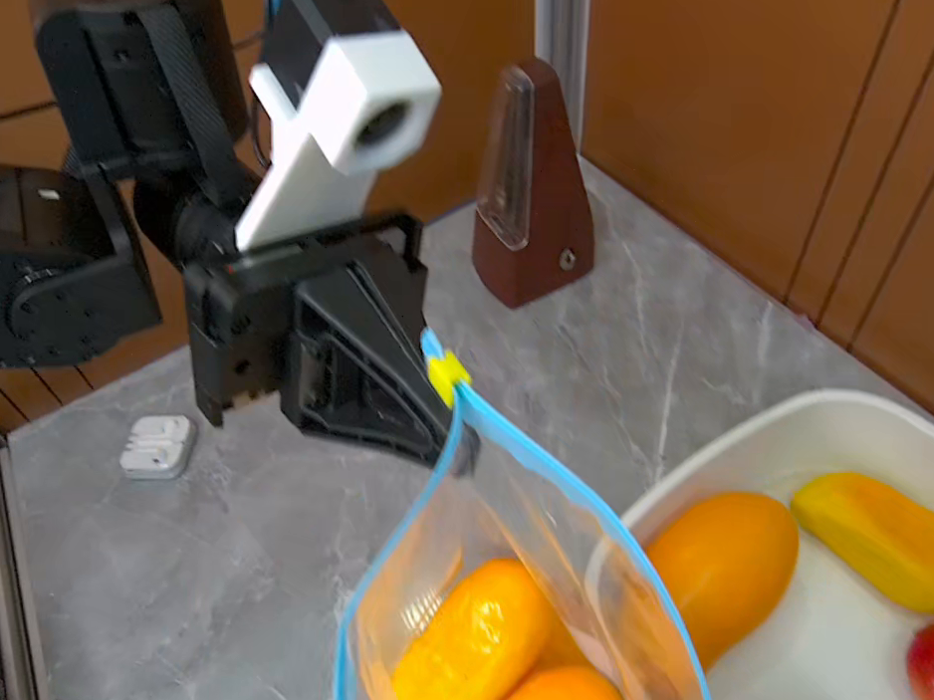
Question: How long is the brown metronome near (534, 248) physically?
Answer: I'd put the brown metronome near (534, 248) at 18.4 cm.

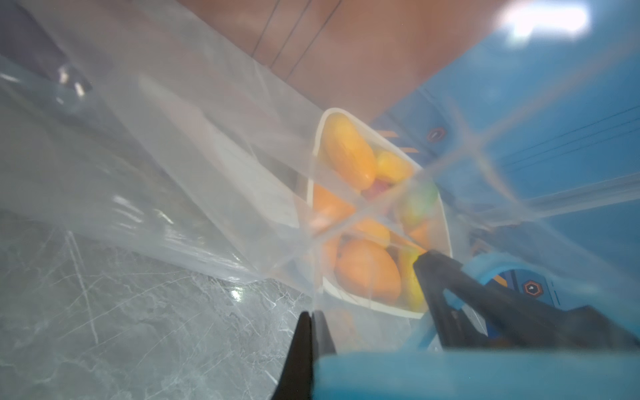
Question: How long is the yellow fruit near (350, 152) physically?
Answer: I'd put the yellow fruit near (350, 152) at 11.2 cm.

